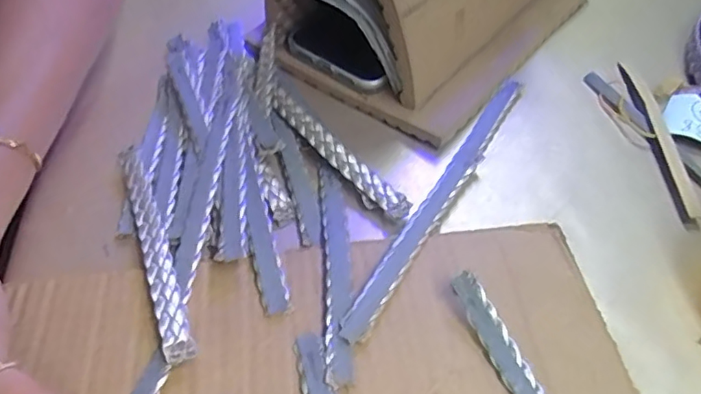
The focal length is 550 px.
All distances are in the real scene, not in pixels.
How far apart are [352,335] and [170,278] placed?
8.9 centimetres

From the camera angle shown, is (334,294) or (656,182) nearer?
(334,294)

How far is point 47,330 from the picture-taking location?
253 millimetres

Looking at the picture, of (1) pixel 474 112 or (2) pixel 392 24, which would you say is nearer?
(2) pixel 392 24

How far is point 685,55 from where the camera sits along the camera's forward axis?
373 mm

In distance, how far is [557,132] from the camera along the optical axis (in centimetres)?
33.5

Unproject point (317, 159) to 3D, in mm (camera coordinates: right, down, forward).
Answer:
(-19, -21, 315)

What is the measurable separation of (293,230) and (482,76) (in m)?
0.158

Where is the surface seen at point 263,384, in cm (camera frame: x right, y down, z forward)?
(-3.7, 8.0, 23.5)

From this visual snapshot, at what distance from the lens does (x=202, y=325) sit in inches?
9.97

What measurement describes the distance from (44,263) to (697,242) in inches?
13.23

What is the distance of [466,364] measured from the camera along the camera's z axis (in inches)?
9.45

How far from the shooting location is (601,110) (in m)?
0.348

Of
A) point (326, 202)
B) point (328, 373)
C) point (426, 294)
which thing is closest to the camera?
point (328, 373)

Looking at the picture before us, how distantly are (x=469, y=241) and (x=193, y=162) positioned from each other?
0.500ft

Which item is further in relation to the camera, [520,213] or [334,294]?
[520,213]

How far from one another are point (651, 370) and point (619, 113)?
16.6cm

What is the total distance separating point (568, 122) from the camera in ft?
1.118

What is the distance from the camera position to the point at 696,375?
0.244 m

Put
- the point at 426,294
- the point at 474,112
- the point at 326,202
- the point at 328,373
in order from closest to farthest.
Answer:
1. the point at 328,373
2. the point at 426,294
3. the point at 326,202
4. the point at 474,112

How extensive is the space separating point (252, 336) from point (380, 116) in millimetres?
156

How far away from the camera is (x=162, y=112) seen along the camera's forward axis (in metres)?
0.334

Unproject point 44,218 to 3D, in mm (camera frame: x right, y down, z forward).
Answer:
(-165, 12, 296)
